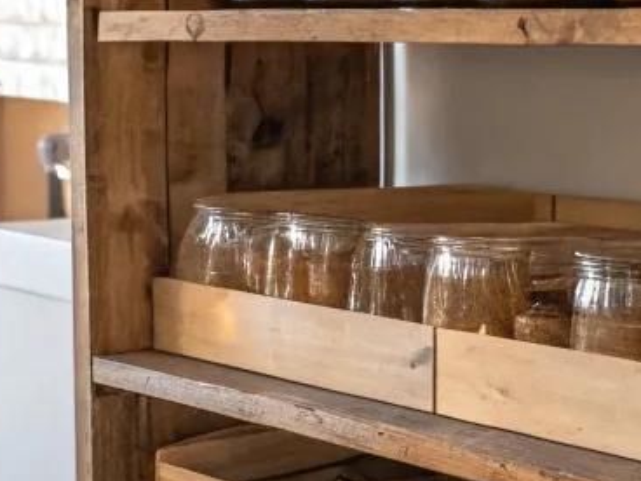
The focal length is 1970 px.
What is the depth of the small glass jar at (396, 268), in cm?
173.8
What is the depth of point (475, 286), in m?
1.645
